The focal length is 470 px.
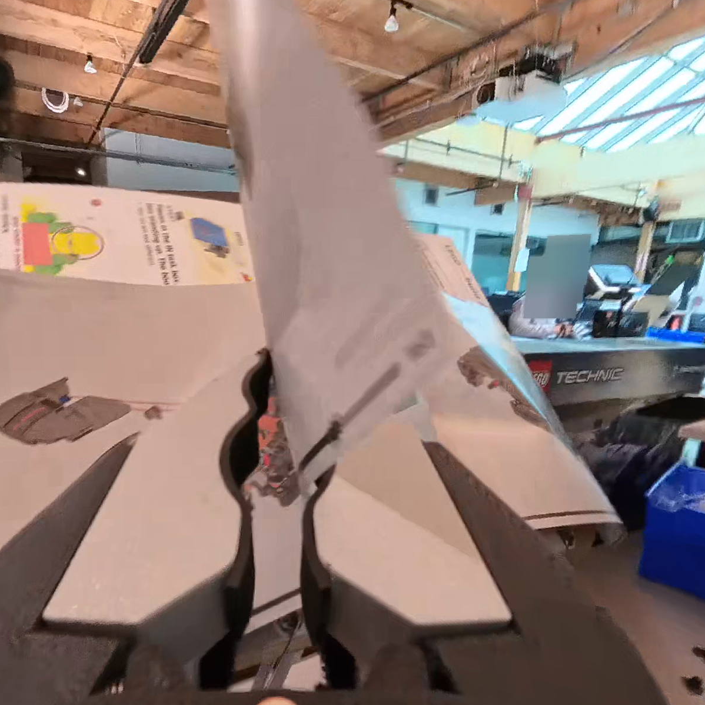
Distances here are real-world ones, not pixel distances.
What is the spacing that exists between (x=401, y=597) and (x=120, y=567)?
0.134ft

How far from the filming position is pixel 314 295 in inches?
3.88

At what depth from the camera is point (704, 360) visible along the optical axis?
719mm

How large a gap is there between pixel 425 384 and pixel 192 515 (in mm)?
43

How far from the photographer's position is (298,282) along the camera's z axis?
105mm

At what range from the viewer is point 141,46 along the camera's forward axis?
4209 millimetres

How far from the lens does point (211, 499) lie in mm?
77

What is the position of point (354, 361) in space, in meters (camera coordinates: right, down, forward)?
(-0.001, 0.002, 0.088)

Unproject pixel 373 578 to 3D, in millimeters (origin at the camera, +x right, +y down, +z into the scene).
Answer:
(2, 33, 67)

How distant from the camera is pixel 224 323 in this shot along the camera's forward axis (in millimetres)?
273

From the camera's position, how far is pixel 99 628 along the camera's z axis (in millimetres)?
55

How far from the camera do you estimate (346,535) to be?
2.89 inches

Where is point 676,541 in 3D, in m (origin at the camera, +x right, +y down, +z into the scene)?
(0.349, 0.215, 0.570)

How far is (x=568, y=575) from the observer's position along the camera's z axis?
0.237 feet
